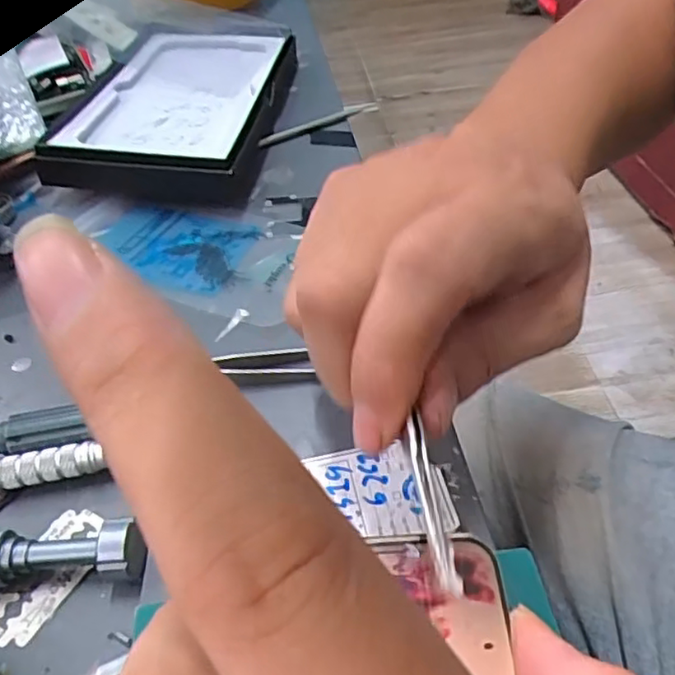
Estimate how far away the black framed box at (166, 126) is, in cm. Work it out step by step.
Edge pixels: (42, 184), (293, 37)
Physical size: about 17.5 cm
Apparent size = sqrt((293 - 42)^2 + (184 - 37)^2) = 291 px
Focal length: about 620 px
Depth = focal length * physical size / apparent size = 620 * 17.5 / 291 = 37.3 cm
